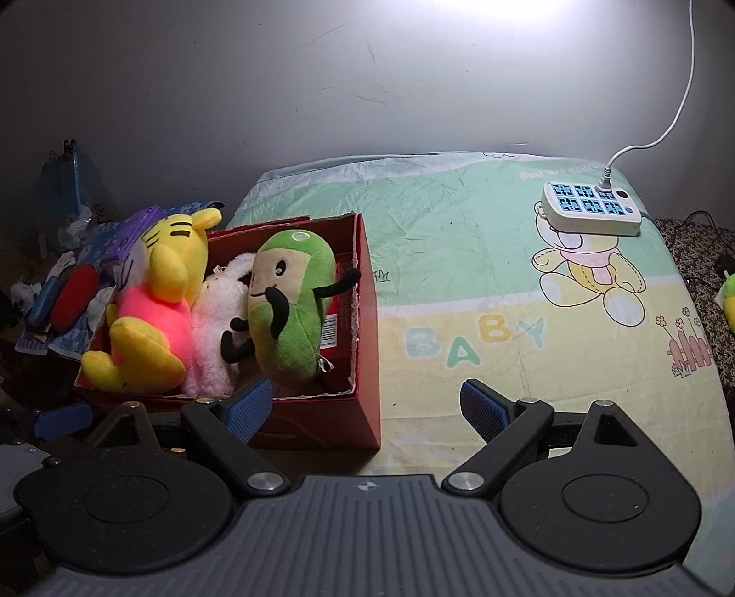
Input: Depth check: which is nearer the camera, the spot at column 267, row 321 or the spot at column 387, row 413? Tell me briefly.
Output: The spot at column 267, row 321 is closer to the camera.
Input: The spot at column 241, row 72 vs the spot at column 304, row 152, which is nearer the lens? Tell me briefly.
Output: The closer one is the spot at column 241, row 72.
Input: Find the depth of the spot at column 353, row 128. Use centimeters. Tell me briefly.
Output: 59.6 centimeters from the camera.
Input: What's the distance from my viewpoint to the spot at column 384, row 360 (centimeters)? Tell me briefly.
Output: It's about 36.1 centimeters away.
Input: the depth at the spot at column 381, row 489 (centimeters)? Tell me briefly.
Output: Its depth is about 5.5 centimeters.
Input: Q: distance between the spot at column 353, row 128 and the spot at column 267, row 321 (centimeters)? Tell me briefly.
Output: Approximately 49.1 centimeters.
